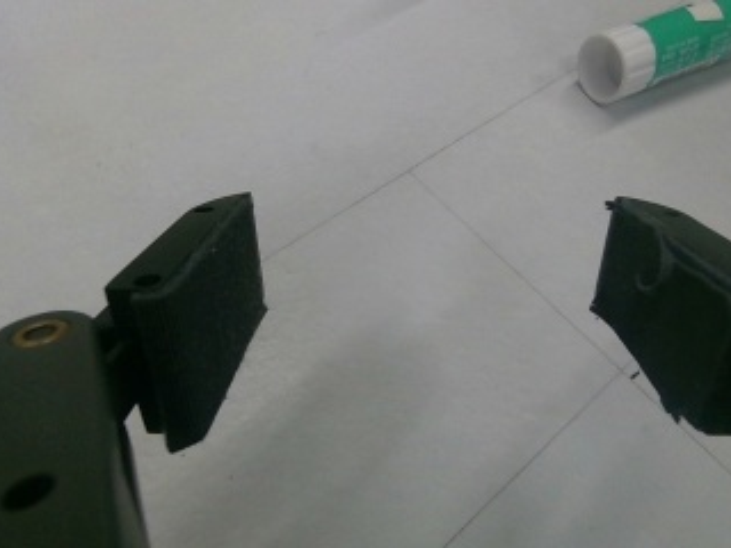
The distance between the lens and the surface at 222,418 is 0.129 m.
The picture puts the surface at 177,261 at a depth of 0.080 m.
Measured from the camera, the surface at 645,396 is 0.128 m away.
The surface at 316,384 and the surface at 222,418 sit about 0.025 m from each other.
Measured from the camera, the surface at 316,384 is 0.133 m away.
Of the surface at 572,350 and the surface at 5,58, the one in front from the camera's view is the surface at 572,350.
